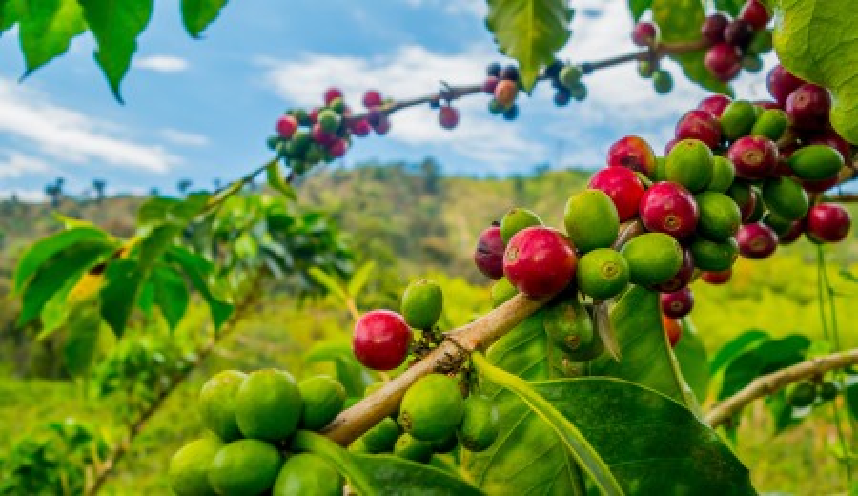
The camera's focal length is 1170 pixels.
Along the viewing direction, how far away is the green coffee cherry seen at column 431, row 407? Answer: 23.7 cm
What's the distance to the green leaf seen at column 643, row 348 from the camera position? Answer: 32.2 cm
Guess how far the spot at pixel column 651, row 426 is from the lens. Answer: 25.2 cm
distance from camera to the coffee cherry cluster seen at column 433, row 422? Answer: 23.6 cm
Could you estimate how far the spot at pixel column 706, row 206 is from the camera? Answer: 29.1 cm
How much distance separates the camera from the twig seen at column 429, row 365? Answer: 25.1 cm
